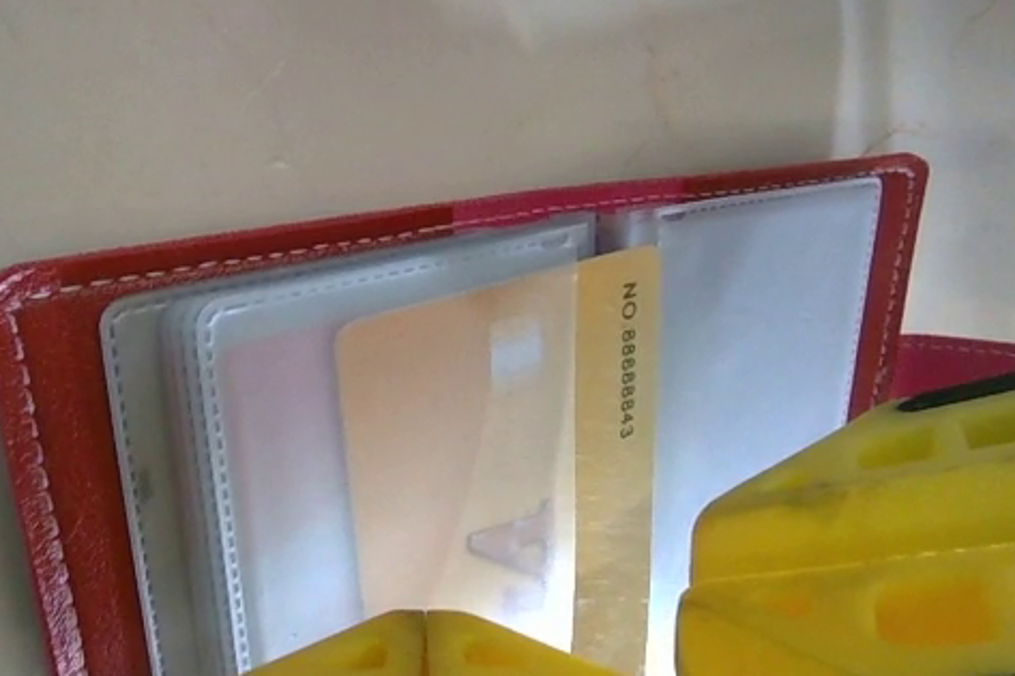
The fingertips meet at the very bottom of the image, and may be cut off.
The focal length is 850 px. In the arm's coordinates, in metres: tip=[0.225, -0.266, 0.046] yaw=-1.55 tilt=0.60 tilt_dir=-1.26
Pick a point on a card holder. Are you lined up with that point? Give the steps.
Card holder: pixel (35, 449)
Spot straight below the gripper: (355, 587)
Offset right in the image ≈ -0.033 m
Offset up in the image ≈ 0.025 m
Image right, in the arm's axes = (cos(yaw), sin(yaw)) = (cos(-1.55), sin(-1.55)) = (0.021, -1.000)
Image up, in the arm's axes = (-sin(yaw), cos(yaw)) = (1.000, 0.021)
Move = offset right × image right + offset up × image up = -0.033 × (0.021, -1.000) + 0.025 × (1.000, 0.021) = (0.024, 0.034) m
New position = tip + move = (0.225, -0.266) + (0.024, 0.034) = (0.249, -0.232) m
Distance to move = √(0.024² + 0.034²) = 0.042 m
Lined up (within 0.02 m)? 0.042 ≥ 0.02, so no
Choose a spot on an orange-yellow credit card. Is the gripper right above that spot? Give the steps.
Orange-yellow credit card: pixel (464, 438)
Spot straight below the gripper: (355, 587)
Offset right in the image ≈ 0.017 m
Offset up in the image ≈ 0.016 m
Image right, in the arm's axes = (cos(yaw), sin(yaw)) = (cos(-1.55), sin(-1.55)) = (0.021, -1.000)
Image up, in the arm's axes = (-sin(yaw), cos(yaw)) = (1.000, 0.021)
Move = offset right × image right + offset up × image up = 0.017 × (0.021, -1.000) + 0.016 × (1.000, 0.021) = (0.016, -0.017) m
New position = tip + move = (0.225, -0.266) + (0.016, -0.017) = (0.241, -0.283) m
Distance to move = √(0.016² + (-0.017)²) = 0.023 m
Lined up (within 0.02 m)? 0.023 ≥ 0.02, so no
